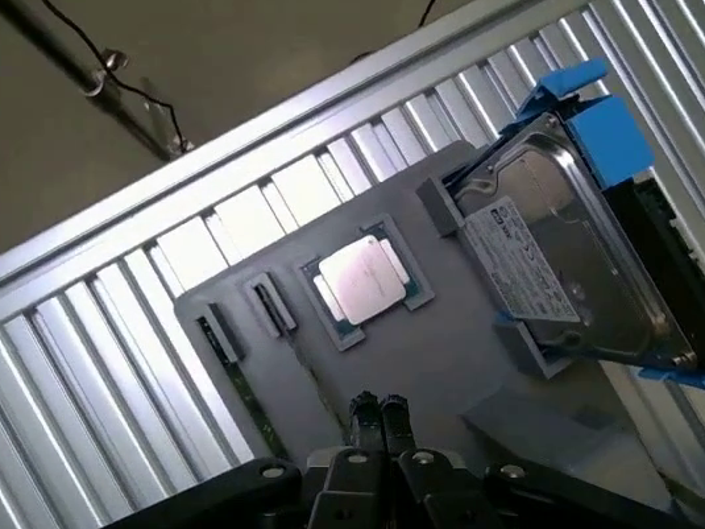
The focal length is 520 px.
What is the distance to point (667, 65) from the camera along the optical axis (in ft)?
1.14

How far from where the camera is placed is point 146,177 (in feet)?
1.02

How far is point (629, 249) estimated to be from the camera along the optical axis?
17.0cm

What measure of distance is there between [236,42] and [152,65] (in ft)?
0.66

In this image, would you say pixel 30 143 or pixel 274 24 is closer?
pixel 30 143

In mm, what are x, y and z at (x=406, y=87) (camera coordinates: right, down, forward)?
(34, -112, 330)

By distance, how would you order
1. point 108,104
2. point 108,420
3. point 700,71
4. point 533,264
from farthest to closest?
point 108,104 > point 700,71 > point 108,420 > point 533,264

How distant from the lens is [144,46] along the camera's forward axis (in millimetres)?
1184

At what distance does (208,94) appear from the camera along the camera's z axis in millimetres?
1169

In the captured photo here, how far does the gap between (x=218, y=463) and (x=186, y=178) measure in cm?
17.1

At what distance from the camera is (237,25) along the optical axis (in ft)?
3.94

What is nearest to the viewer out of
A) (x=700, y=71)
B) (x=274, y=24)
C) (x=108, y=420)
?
(x=108, y=420)

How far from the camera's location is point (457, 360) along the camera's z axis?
1.006 ft

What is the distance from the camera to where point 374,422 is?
0.14 meters

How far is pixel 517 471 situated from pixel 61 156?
1.23 metres

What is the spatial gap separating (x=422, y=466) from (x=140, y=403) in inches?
9.52

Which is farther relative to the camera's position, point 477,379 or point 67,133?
point 67,133

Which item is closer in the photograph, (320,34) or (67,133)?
(67,133)

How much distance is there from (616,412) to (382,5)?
1.15m

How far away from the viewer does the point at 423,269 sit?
0.31 metres

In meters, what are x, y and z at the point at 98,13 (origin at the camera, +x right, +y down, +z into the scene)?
(-0.592, -0.583, 1.188)

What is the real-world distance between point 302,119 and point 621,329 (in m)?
0.22

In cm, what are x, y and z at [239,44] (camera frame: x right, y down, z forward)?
(-26.2, -50.8, 119.2)
